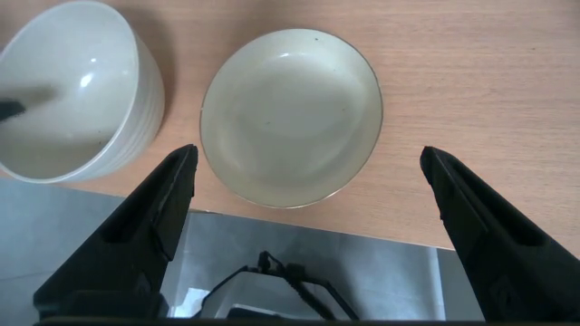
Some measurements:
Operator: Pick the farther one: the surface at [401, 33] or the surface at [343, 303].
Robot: the surface at [343, 303]
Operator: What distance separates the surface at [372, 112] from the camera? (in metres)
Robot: 0.230 m
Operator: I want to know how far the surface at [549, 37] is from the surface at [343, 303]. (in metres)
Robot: 0.715 m
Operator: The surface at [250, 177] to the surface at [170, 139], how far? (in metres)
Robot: 0.086 m
